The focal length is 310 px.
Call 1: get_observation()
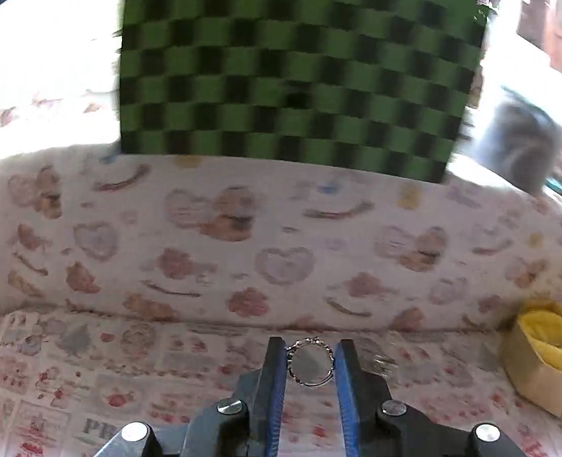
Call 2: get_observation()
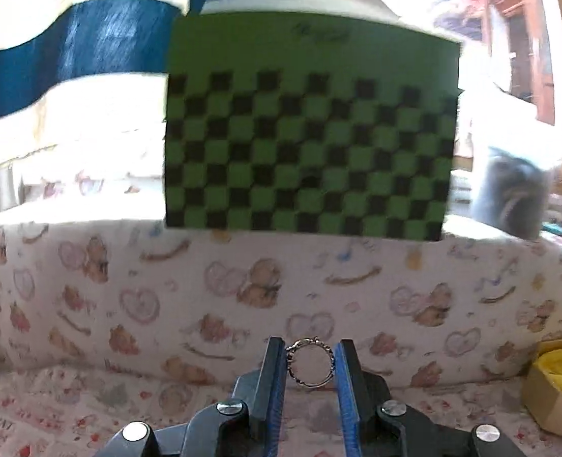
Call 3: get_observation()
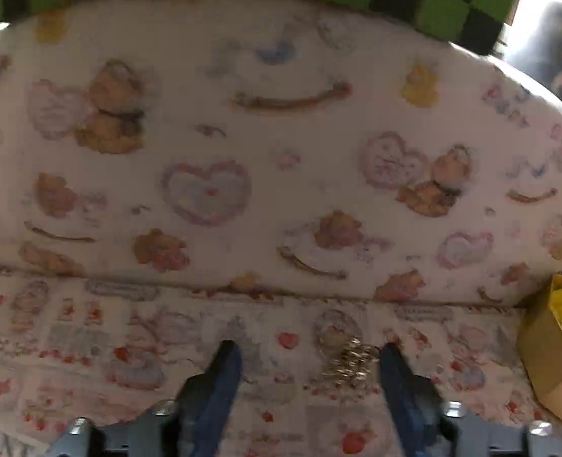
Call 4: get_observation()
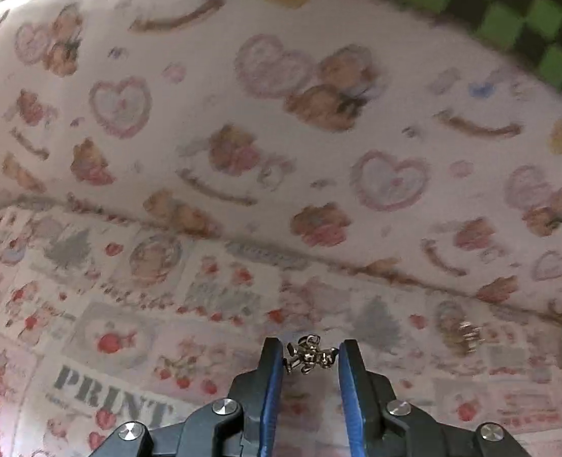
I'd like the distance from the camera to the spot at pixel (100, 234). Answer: 159 millimetres
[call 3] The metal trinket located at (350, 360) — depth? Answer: 139 millimetres
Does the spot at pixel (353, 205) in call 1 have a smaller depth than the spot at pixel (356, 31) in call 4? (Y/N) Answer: N
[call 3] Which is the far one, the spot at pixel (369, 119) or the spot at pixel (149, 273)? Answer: The spot at pixel (149, 273)
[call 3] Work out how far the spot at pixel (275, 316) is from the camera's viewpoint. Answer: 152 millimetres
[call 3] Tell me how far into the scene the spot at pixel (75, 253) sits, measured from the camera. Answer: 136 millimetres
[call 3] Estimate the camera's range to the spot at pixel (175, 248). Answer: 140 millimetres
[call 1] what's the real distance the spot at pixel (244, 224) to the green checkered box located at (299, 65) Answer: 97 millimetres
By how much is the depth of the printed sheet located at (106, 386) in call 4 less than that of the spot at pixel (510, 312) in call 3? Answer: 82 millimetres
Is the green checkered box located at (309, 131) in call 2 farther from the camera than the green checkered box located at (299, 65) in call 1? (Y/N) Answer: Y
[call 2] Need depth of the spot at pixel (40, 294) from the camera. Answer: 216 millimetres
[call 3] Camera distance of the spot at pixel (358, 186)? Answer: 121 millimetres
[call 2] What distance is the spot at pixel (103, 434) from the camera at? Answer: 159 millimetres
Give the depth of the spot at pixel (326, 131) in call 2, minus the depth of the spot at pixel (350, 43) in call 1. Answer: 47 millimetres
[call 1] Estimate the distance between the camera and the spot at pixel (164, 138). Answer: 136 millimetres
